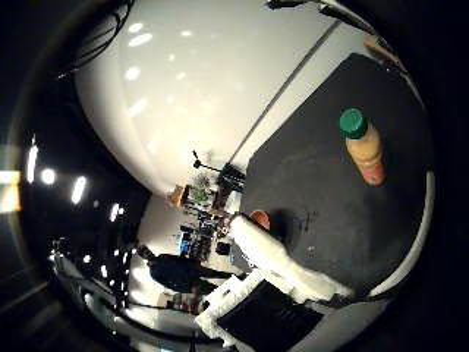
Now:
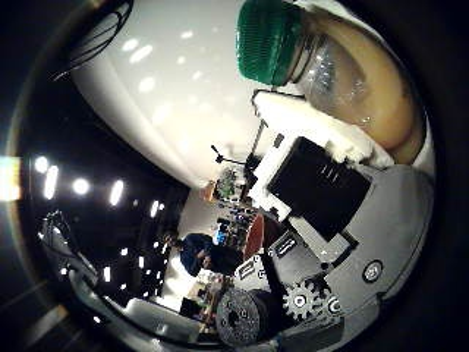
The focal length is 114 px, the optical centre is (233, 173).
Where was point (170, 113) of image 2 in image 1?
[157, 111]
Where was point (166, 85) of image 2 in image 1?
[164, 82]
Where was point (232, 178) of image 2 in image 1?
[205, 184]
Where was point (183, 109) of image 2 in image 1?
[173, 109]
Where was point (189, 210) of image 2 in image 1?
[150, 217]
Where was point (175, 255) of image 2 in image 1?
[137, 266]
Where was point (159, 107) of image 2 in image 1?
[146, 102]
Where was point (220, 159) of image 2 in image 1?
[198, 164]
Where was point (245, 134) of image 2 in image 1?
[228, 144]
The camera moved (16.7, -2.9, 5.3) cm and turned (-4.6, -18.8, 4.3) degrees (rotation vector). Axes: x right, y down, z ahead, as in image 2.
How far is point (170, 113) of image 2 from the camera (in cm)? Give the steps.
Match in image 1: (157, 111)
Lens distortion: too large to triangulate
Depth by eye: about 96.4 cm
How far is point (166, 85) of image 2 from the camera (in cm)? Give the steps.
Match in image 1: (164, 82)
Lens distortion: too large to triangulate
Depth by eye: about 64.4 cm
